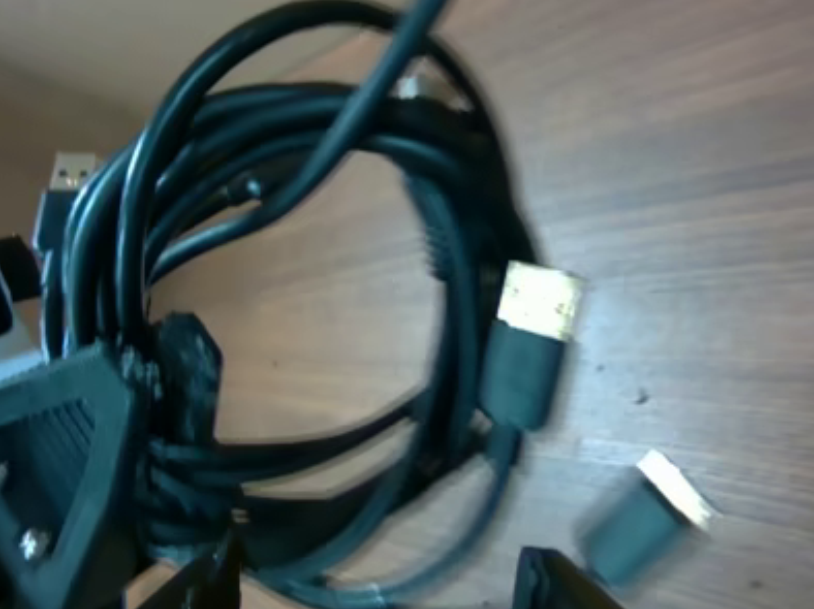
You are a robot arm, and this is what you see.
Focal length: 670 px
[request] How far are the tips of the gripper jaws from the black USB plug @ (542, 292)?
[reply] ~6.8cm.
